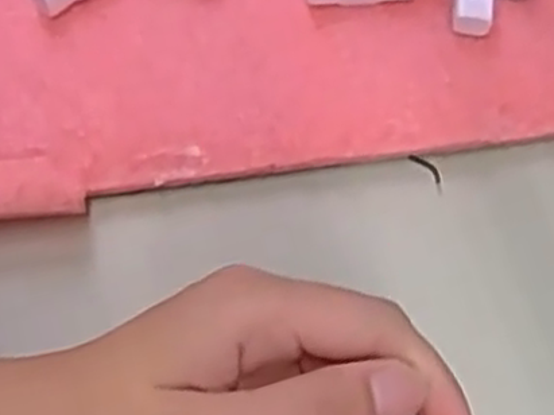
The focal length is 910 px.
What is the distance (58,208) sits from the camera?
323 millimetres

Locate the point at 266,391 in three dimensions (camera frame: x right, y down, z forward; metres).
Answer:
(-0.003, 0.047, 0.238)

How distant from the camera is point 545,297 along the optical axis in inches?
13.31

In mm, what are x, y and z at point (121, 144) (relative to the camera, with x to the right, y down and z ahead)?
(-58, -24, 344)

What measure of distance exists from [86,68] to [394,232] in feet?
0.451

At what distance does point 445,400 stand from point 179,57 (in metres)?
0.182

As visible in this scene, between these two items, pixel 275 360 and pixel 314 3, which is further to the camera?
pixel 314 3

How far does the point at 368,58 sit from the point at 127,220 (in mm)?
115

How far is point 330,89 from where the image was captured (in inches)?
14.01

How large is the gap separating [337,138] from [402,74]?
0.039 meters

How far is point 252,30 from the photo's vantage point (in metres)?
0.368

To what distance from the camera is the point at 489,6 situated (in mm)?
365

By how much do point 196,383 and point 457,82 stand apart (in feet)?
0.582

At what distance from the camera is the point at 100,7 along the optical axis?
14.66 inches

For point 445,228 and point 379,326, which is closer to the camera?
point 379,326

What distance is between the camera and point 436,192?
354 millimetres

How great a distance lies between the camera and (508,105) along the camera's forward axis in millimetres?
357

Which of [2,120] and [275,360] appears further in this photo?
[2,120]

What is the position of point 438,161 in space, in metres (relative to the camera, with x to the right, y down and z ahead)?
(0.064, -0.018, 0.359)

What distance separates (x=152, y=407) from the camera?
23.7 cm

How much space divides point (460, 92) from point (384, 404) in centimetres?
15.9
